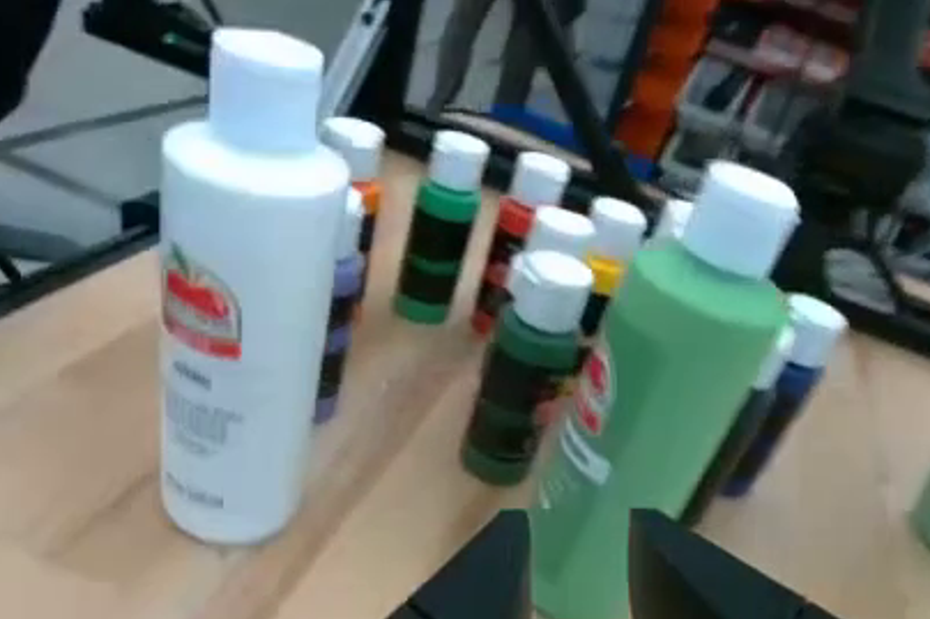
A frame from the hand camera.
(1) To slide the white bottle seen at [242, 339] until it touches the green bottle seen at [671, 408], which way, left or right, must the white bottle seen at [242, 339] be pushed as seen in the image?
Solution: right
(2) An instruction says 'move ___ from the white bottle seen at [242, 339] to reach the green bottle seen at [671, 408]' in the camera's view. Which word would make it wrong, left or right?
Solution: left
